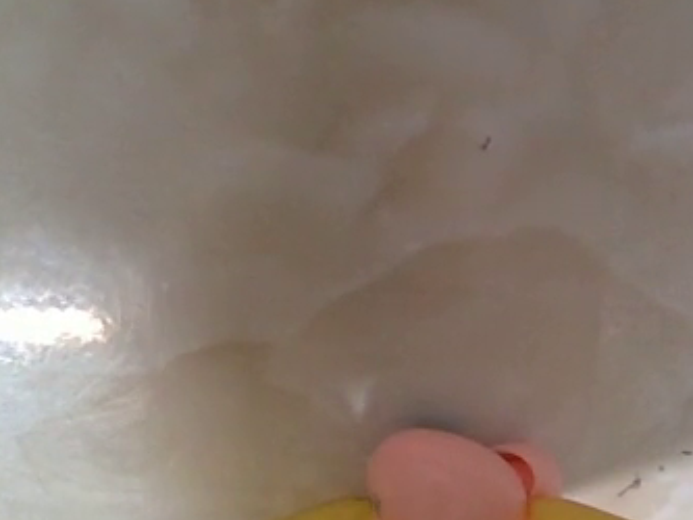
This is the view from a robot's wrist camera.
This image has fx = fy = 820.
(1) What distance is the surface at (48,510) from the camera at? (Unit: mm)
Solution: 94
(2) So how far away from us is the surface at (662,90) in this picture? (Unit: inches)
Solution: 3.0
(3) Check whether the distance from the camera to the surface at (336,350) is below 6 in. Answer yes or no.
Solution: Yes
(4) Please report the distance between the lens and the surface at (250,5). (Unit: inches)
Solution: 2.8
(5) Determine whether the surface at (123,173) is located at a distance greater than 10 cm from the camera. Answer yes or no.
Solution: No
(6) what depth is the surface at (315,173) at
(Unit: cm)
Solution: 7.8
